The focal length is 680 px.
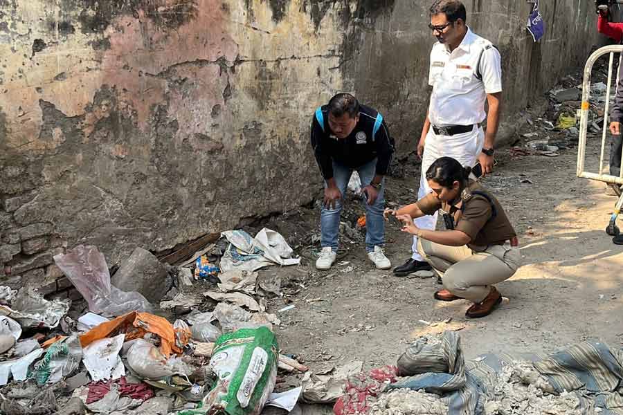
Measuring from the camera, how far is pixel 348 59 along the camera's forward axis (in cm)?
617

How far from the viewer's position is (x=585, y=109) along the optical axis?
534 centimetres

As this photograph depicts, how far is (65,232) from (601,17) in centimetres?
497

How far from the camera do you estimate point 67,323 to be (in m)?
4.10

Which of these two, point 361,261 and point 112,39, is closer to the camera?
point 112,39

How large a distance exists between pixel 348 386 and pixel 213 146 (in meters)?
2.31

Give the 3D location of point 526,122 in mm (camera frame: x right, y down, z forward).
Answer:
(3116, -1240, 9914)

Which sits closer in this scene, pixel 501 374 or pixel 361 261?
pixel 501 374

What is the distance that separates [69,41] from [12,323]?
1.67m

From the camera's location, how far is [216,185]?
521 cm

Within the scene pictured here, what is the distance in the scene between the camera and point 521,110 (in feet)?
32.3

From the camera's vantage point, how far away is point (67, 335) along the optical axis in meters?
4.02

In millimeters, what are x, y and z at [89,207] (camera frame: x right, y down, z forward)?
(-1428, 2, 4402)

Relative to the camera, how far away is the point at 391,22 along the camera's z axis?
666 cm

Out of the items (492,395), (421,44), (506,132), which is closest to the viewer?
(492,395)

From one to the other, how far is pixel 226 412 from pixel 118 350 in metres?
0.85

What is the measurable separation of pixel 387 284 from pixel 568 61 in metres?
9.06

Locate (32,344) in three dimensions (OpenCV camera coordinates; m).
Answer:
(-1.54, 0.76, 3.79)

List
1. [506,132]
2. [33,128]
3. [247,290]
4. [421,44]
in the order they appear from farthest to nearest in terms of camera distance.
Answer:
[506,132] > [421,44] > [247,290] > [33,128]

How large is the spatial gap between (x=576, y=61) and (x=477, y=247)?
10002mm

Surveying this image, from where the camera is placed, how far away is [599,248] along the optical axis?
536 cm

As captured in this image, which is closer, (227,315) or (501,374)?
(501,374)

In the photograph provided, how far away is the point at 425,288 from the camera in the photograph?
4.85 metres
